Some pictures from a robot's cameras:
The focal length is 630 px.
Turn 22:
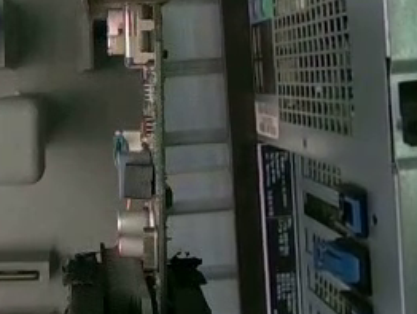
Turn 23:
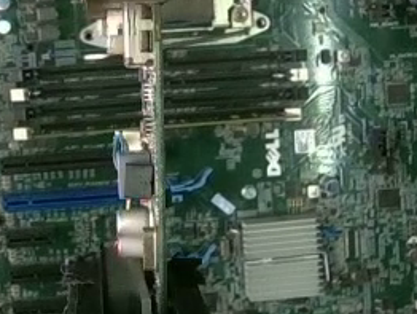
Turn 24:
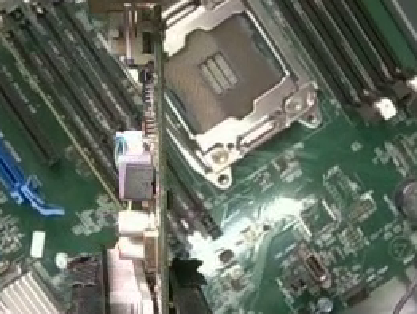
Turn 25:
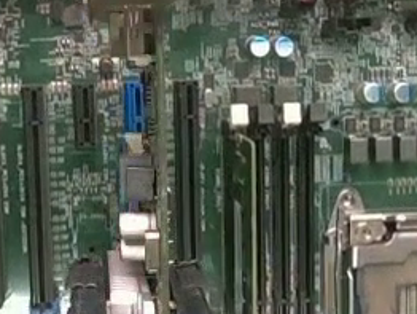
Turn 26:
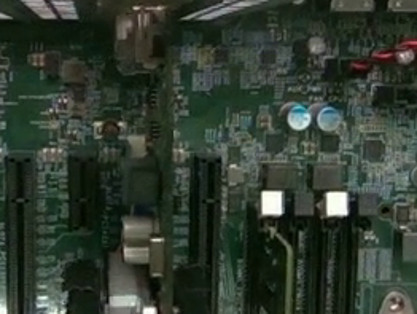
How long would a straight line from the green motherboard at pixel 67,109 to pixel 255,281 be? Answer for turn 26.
0.083 m
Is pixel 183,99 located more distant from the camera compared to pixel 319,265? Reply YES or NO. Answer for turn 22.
YES
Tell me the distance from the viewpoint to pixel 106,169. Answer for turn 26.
0.208 m
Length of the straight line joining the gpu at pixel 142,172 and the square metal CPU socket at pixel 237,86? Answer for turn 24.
0.185 m
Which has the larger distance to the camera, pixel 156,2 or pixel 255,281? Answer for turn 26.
pixel 255,281
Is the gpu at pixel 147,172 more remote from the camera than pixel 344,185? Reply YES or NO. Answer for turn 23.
NO
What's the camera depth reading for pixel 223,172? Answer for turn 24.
0.330 m
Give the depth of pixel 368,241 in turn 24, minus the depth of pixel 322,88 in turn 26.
0.134 m
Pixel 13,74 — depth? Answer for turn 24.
0.303 m
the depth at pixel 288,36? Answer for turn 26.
0.212 m
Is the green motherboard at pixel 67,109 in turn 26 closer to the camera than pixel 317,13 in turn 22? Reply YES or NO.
YES
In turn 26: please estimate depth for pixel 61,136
0.204 m
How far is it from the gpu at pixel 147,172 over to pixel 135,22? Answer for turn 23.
0.033 m
